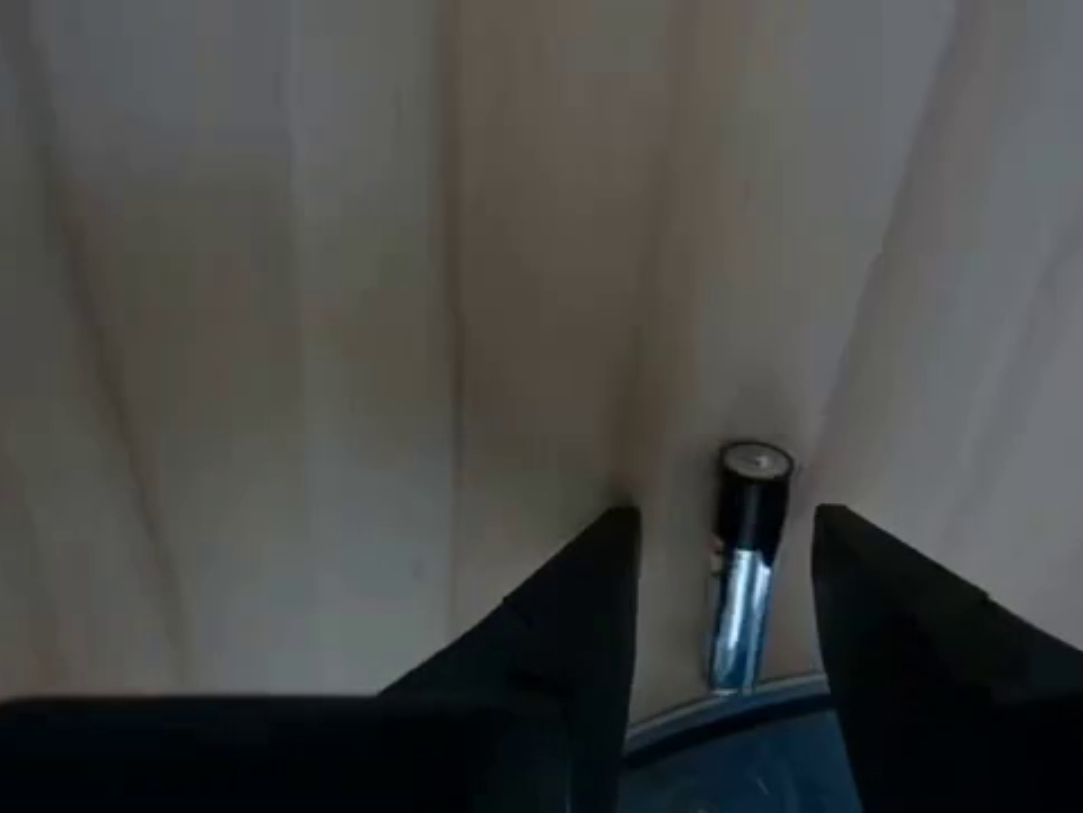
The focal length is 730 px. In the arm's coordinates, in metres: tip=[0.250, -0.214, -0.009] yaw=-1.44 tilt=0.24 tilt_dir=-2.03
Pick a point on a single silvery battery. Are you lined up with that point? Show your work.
Single silvery battery: at (743, 563)
Spot straight below the gripper: (707, 534)
Offset right in the image ≈ 0.005 m
Offset up in the image ≈ -0.003 m
Image right, in the arm's axes = (cos(yaw), sin(yaw)) = (cos(-1.44), sin(-1.44)) = (0.130, -0.991)
Image up, in the arm's axes = (-sin(yaw), cos(yaw)) = (0.991, 0.130)
Move = offset right · image right + offset up · image up = 0.005 · (0.130, -0.991) + (-0.003) · (0.991, 0.130) = (-0.002, -0.005) m
Target = tip + move = (0.250, -0.214) + (-0.002, -0.005) = (0.248, -0.219) m
Distance to move = √((-0.002)² + (-0.005)²) = 0.005 m
Lined up (within 0.02 m)? 0.005 < 0.02, so yes
